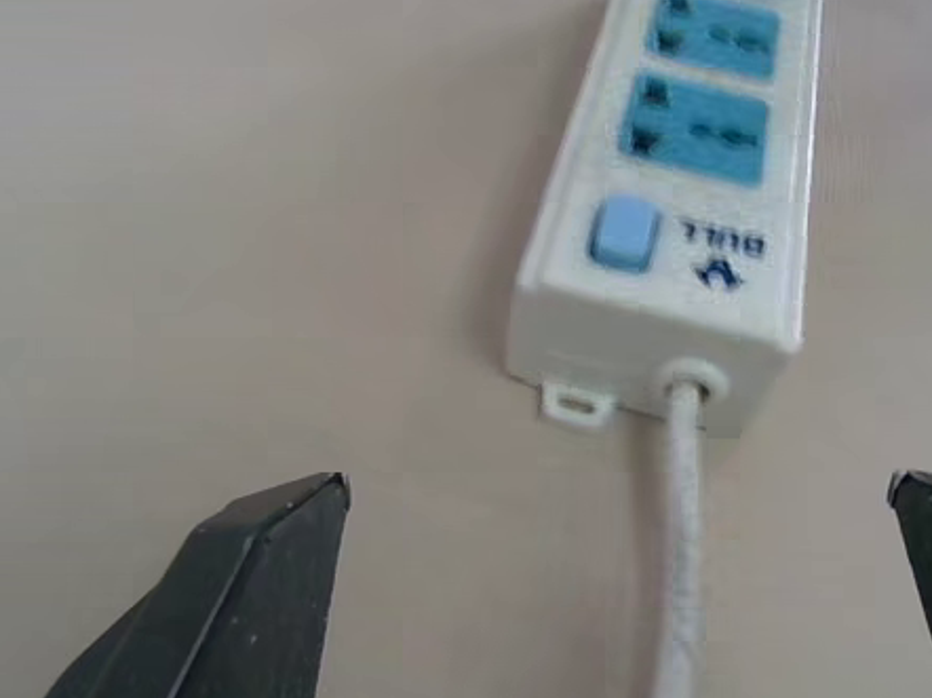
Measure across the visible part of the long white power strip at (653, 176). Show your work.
True size ≈ 5.8 cm
Edge pixels: (554, 171), (808, 186)
Apparent size = √((808 - 554)² + (186 - 171)²) = 254 px
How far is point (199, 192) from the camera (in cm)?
21.4
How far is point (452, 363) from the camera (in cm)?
19.7
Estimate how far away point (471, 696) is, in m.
0.16
